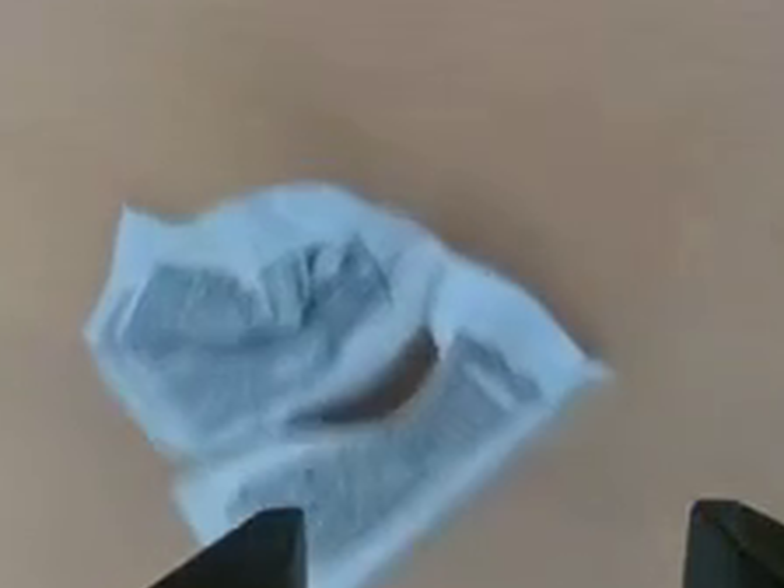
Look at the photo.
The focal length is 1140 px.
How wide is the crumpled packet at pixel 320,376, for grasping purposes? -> 5.6 cm
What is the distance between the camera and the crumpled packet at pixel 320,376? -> 15.2 cm
